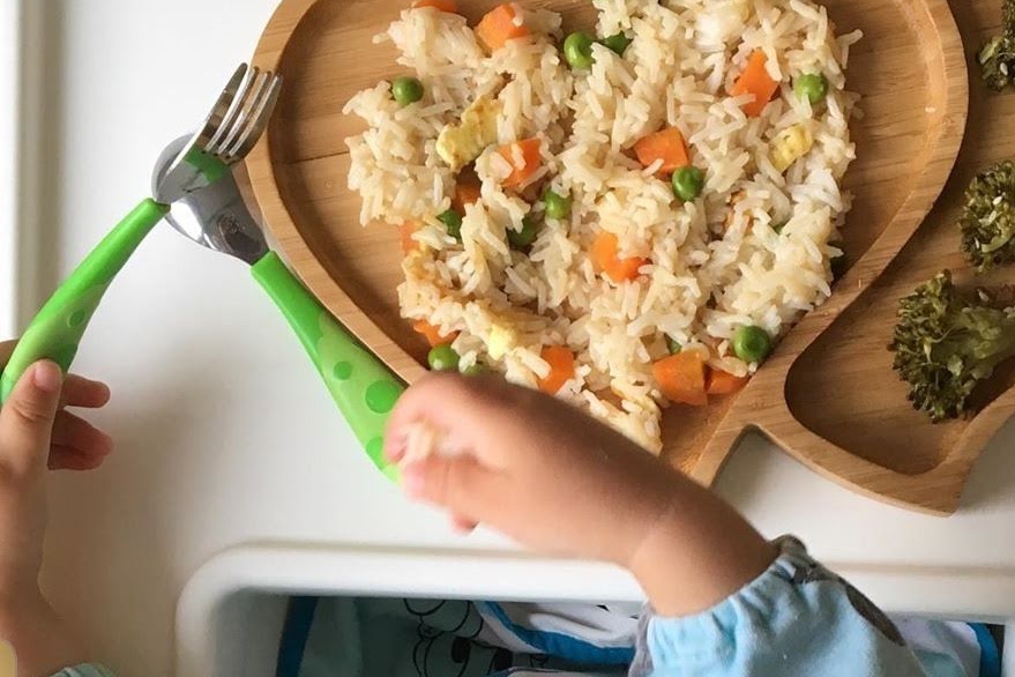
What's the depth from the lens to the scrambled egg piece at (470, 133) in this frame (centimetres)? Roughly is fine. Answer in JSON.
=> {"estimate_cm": 58}
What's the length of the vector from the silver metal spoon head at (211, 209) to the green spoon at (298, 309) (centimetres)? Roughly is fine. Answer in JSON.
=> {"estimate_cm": 4}
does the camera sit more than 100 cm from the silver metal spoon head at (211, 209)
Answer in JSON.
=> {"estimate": false}
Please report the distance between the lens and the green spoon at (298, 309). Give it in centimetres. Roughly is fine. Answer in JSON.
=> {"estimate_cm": 58}
